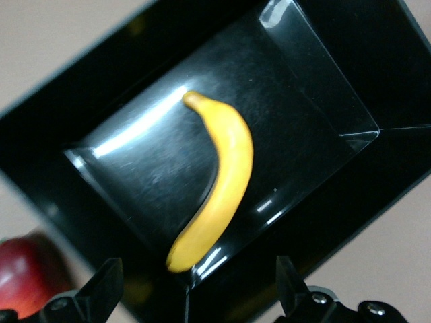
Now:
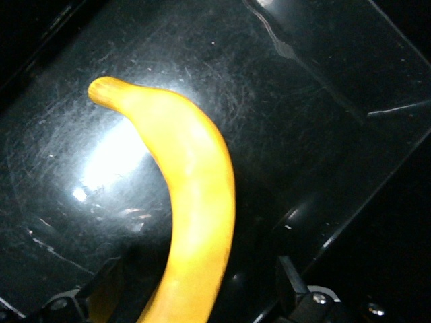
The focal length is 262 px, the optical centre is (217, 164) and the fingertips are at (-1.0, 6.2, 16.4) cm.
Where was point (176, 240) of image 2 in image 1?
[220, 180]
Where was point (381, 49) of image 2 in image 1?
[342, 98]
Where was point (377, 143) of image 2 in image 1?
[332, 151]
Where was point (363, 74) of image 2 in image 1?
[330, 110]
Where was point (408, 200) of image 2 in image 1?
[341, 182]
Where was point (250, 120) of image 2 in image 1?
[263, 126]
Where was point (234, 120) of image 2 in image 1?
[255, 125]
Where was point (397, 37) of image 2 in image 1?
[352, 93]
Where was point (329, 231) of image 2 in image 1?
[297, 196]
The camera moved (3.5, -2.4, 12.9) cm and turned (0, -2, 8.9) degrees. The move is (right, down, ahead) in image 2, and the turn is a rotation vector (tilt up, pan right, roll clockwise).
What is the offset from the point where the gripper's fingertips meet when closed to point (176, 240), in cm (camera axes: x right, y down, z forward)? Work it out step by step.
Match in image 1: (220, 180)
Lens distortion: small
With the camera's turn undone = (220, 180) rotated by (0, 2, -8.9) degrees = (232, 179)
Parallax in y = 179 - 240 = -61 px
Pixels from centre = 179 - 164 = 15 px
Depth = (focal length * move down - pixels from centre * move ahead) / parallax = (262 * (-2.4) - 15 * 12.9) / (-61) = (-628.8 - 193.5) / (-61) = -822.3 / (-61) = 13.5 cm
Right of the camera = (x - centre x) * depth / focal length = (176 - 217) * 13.5 / 262 = -2.1 cm
Down from the camera = (y - centre y) * depth / focal length = (240 - 164) * 13.5 / 262 = 3.9 cm
Offset = (right, down, depth) - fingertips = (-2.1, 3.9, 13.5) - (-1.0, 6.2, 16.4) = (-1.1, -2.3, -2.9) cm
Would the fingertips close on that exact spot? no
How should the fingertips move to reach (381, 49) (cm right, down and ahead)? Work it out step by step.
Match in image 1: (342, 98)
Lens distortion: small
With the camera's turn undone = (342, 98) rotated by (0, 2, -8.9) degrees = (341, 77)
Parallax in x = 341 - 381 = -40 px
Pixels from centre = 341 - 217 = 124 px
Depth = (focal length * move right - pixels from centre * move ahead) / parallax = (262 * 3.5 - 124 * 12.9) / (-40) = (917 - 1599.6) / (-40) = -682.6 / (-40) = 17.1 cm
Right of the camera = (x - centre x) * depth / focal length = (381 - 217) * 17.1 / 262 = 10.7 cm
Down from the camera = (y - centre y) * depth / focal length = (49 - 164) * 17.1 / 262 = -7.5 cm
Offset = (right, down, depth) - fingertips = (10.7, -7.5, 17.1) - (-1.0, 6.2, 16.4) = (11.7, -13.7, 0.7) cm
Would the fingertips close on that exact spot? no
